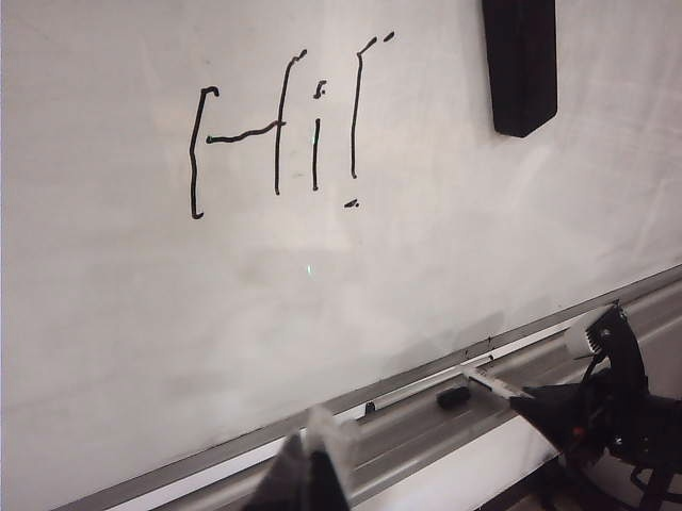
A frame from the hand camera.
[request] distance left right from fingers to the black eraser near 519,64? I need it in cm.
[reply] From here, 13.3 cm to the right.
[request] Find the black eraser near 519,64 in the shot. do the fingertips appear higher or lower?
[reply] The fingertips are lower in the shot.
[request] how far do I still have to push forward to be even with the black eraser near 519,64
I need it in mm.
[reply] About 327 mm.
